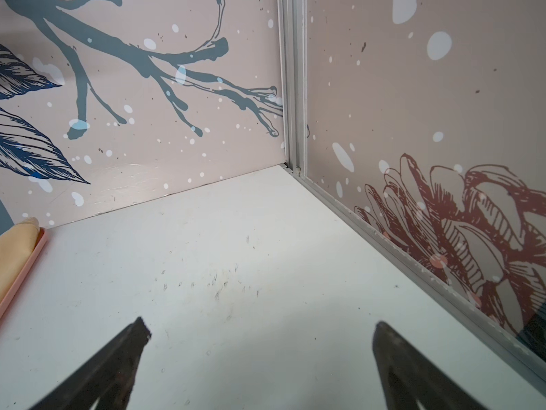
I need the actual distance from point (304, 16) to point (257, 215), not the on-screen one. 13.3 inches
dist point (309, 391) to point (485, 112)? 10.7 inches
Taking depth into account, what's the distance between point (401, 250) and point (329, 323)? 6.3 inches
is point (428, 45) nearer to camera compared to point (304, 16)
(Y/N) Y
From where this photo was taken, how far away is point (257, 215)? 15.0 inches
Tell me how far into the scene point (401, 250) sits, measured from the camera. 12.9 inches
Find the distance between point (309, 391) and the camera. 7.2 inches
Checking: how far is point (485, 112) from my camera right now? 8.8 inches
